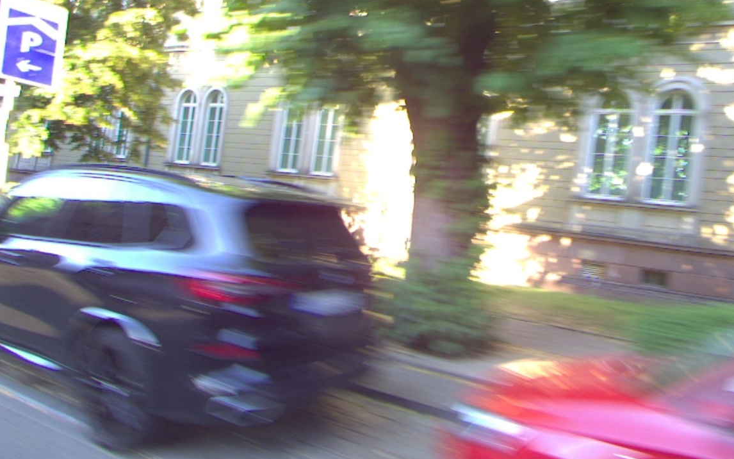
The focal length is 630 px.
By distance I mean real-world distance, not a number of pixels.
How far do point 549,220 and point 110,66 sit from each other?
12722 mm

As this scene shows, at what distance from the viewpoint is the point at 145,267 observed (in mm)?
4015

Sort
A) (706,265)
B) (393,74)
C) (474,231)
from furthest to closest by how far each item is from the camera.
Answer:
1. (706,265)
2. (474,231)
3. (393,74)

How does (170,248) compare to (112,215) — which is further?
(112,215)

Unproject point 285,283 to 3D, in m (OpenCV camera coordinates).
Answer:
(-0.51, 0.32, 4.00)

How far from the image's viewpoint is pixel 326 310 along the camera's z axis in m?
4.27

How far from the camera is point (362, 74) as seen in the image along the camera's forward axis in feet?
22.7

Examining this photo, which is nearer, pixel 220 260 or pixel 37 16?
pixel 220 260

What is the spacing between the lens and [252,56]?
825cm

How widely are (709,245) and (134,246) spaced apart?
1651 centimetres

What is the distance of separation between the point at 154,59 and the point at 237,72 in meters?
7.48

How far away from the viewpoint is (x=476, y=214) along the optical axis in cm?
770

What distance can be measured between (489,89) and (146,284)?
3707mm

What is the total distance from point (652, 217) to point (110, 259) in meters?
16.6

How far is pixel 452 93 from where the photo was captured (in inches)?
302

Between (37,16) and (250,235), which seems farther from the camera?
(37,16)

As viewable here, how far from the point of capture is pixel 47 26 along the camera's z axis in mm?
12279

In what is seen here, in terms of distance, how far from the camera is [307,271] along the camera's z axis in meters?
4.12

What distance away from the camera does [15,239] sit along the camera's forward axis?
508cm

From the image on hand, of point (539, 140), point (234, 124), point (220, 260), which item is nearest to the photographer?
point (220, 260)

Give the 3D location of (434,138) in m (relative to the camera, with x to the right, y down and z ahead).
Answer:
(0.81, -1.05, 7.51)

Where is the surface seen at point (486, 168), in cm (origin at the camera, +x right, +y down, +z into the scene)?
(149, -74, 780)

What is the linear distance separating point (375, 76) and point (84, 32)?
9.38 m
